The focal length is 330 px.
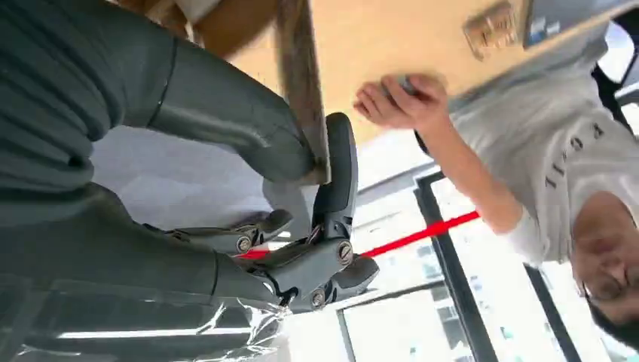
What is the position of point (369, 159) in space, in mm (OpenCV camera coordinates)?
(428, -208, 2819)

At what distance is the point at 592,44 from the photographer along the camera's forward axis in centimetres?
77.7

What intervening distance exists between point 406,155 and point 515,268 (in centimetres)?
147.6

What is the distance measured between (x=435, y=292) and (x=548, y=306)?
3.247 feet

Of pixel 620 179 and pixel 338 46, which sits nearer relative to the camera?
pixel 338 46

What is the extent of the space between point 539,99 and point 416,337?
3.229 meters

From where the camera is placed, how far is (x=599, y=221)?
0.716 meters

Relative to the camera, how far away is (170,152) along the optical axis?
1900 millimetres

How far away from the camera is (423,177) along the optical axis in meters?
3.513

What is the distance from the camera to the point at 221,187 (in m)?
2.552

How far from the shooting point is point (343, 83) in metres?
0.462

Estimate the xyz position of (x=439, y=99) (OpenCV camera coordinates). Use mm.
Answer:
(190, -133, 515)

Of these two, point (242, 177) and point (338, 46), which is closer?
point (338, 46)

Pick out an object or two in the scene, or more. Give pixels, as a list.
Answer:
- card [301,84]

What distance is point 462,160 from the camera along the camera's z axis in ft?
2.002

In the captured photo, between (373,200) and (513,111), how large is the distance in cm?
276.2

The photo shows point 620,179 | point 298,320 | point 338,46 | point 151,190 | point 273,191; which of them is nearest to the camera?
point 338,46

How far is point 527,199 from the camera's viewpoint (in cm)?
79.4
